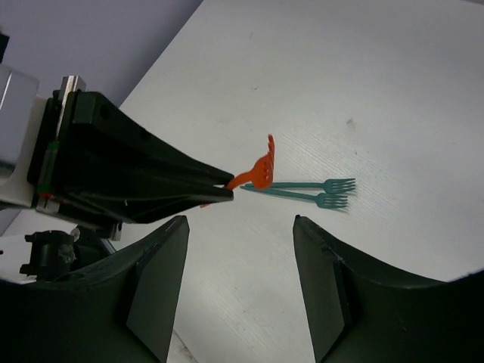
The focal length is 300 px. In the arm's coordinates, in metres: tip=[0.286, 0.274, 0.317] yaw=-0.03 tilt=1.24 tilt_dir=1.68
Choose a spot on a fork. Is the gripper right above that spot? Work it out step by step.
Fork: at (325, 200)
Going straight down, the gripper lands at: (325, 268)
Error right in the image ≈ 0.010 m
Error up in the image ≈ 0.097 m
Image right, in the arm's axes = (cos(yaw), sin(yaw)) = (cos(-0.03), sin(-0.03)) = (1.000, -0.030)
Image up, in the arm's axes = (-sin(yaw), cos(yaw)) = (0.030, 1.000)
Move = error right * image right + error up * image up = 0.010 * (1.000, -0.030) + 0.097 * (0.030, 1.000) = (0.013, 0.097) m
Target = tip + move = (0.286, 0.274) + (0.013, 0.097) = (0.299, 0.371) m
Length of the move = sqrt(0.013^2 + 0.097^2) = 0.098 m
Lined up (within 0.02 m)? 0.098 >= 0.02, so no
